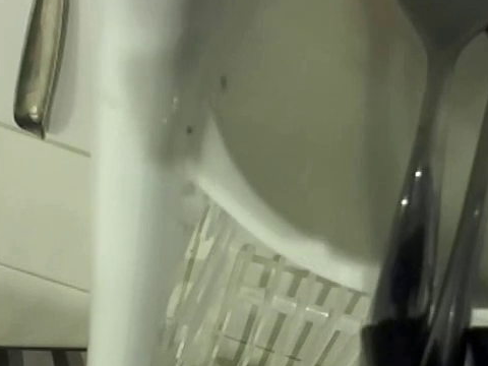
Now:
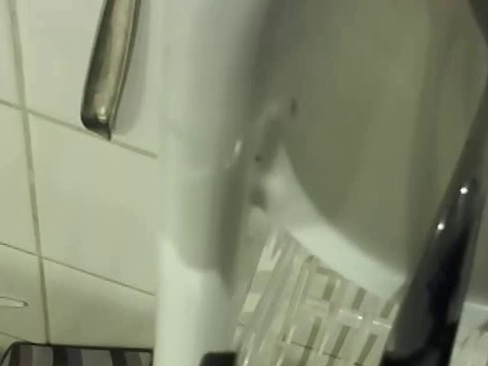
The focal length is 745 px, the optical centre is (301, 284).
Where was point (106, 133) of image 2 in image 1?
[39, 132]
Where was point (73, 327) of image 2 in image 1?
[14, 328]
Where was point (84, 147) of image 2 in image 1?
[20, 147]
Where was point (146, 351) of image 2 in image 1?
[89, 350]
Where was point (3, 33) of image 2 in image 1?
out of view
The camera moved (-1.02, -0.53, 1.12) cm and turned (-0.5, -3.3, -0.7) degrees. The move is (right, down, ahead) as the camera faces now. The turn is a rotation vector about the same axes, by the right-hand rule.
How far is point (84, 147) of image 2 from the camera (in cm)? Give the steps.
Same point in image 1: (20, 147)
Lens distortion: small
Corrected for the turn = (20, 147) rotated by (0.5, 3.3, 0.7) degrees = (69, 140)
Disparity in x = 69 - 84 = -15 px
Pixels from centre = 69 - 301 = -232 px
Depth = (focal length * move right - pixels from centre * move ahead) / disparity = (745 * (-1.02) - (-232) * 1.12) / (-15) = (-759.9 - (-259.84)) / (-15) = -500.06 / (-15) = 33.3 cm
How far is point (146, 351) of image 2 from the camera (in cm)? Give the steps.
Same point in image 1: (89, 350)
Lens distortion: small
Corrected for the turn = (89, 350) rotated by (0.5, 3.3, 0.7) degrees = (134, 340)
Disparity in x = 134 - 146 = -12 px
Pixels from centre = 134 - 301 = -167 px
Depth = (focal length * move right - pixels from centre * move ahead) / disparity = (745 * (-1.02) - (-167) * 1.12) / (-12) = (-759.9 - (-187.04)) / (-12) = -572.86 / (-12) = 47.7 cm
